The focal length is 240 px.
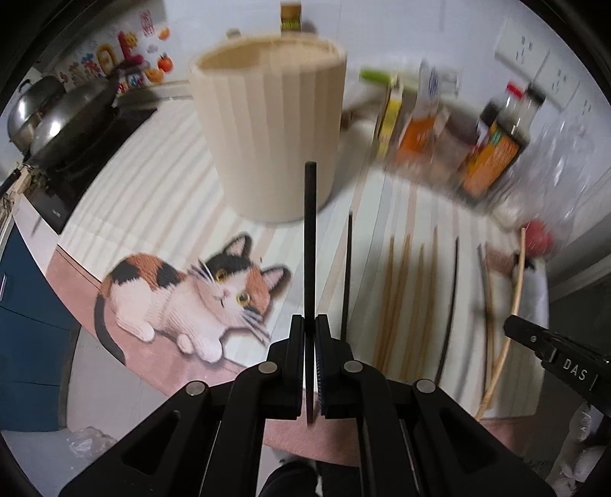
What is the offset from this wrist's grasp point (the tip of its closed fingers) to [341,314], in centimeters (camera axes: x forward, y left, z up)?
(12.7, -3.8, -2.7)

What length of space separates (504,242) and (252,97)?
0.44m

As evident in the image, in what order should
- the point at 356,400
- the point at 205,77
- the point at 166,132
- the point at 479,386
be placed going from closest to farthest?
the point at 356,400 → the point at 205,77 → the point at 479,386 → the point at 166,132

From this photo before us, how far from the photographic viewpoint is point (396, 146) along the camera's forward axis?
30.7cm

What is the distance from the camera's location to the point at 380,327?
0.25 m

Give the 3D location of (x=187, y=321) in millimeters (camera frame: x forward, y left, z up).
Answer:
(244, 143, -74)

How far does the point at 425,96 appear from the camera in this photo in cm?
23.0

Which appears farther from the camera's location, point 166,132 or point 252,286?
point 166,132

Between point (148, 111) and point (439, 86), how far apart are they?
0.68 meters

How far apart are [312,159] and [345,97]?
0.731ft

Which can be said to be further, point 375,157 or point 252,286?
point 375,157

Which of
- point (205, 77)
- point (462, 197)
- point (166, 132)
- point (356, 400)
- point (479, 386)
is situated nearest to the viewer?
point (356, 400)

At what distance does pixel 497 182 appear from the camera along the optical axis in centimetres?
26.5

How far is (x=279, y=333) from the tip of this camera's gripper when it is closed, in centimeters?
12.9

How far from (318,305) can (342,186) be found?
17.6cm

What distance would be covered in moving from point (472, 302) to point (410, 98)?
290 millimetres

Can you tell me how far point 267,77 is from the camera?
0.12m

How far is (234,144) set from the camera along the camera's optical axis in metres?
0.18

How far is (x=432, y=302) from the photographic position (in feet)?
0.87

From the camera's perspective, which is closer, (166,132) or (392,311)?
(392,311)

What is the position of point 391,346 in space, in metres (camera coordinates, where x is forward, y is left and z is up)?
(0.244, -0.097, -0.100)

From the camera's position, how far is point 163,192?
31.6 centimetres

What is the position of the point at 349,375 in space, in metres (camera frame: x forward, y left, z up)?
(0.069, -0.014, -0.038)

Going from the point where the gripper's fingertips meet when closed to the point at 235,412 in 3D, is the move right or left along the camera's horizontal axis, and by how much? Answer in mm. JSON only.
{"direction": "left", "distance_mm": 19}

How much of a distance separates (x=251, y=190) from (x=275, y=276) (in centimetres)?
10.2

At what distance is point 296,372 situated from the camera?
73mm

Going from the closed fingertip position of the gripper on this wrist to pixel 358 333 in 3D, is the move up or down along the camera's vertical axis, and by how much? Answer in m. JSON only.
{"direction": "down", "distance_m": 0.048}
